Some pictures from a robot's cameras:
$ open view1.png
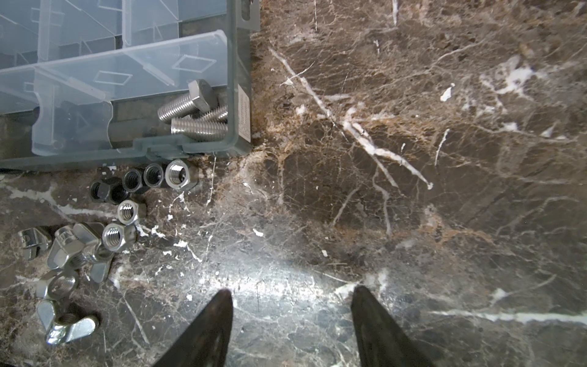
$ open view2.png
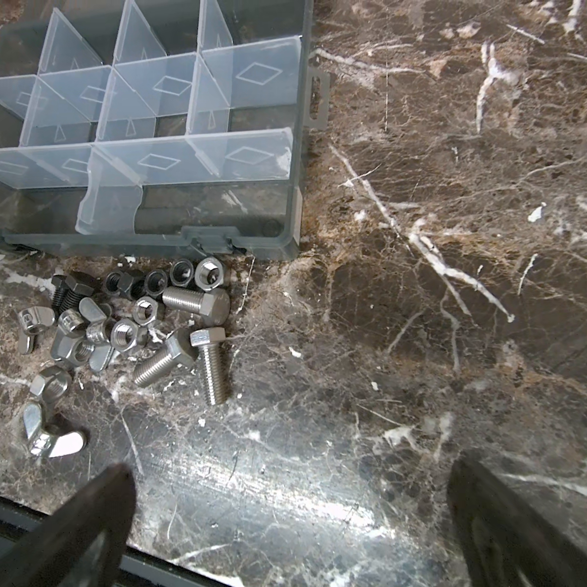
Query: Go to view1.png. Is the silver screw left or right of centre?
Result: left
